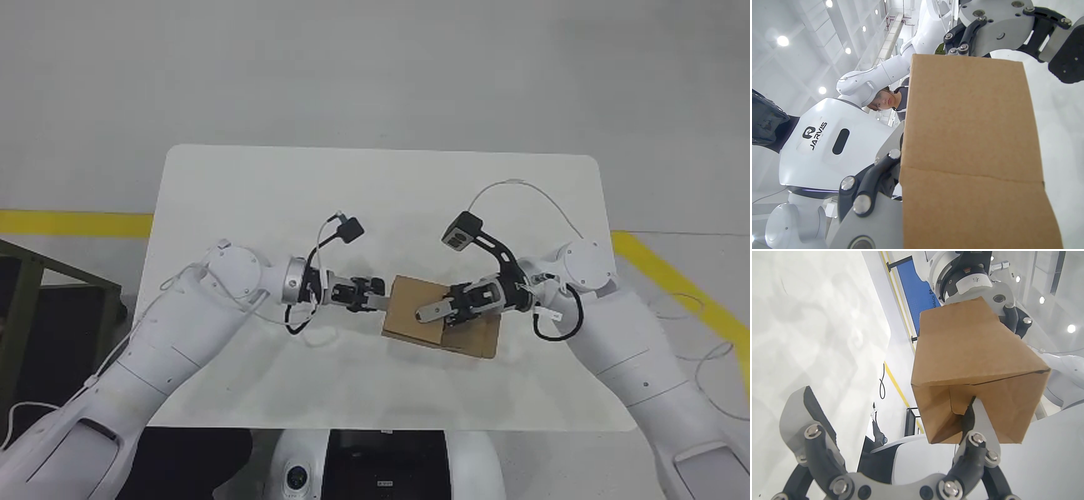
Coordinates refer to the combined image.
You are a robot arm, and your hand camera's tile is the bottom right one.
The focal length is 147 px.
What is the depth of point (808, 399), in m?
0.09
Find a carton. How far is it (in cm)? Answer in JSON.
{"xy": [972, 354], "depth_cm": 10.3}
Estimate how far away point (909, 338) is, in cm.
330.8
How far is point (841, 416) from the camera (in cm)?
28.5
